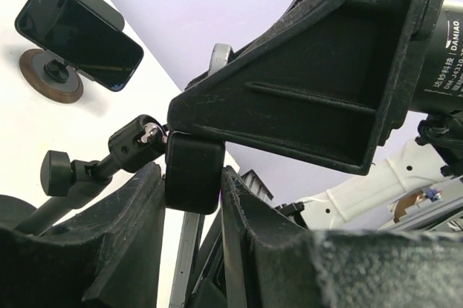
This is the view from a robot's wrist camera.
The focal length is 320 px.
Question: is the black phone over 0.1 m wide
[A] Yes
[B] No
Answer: B

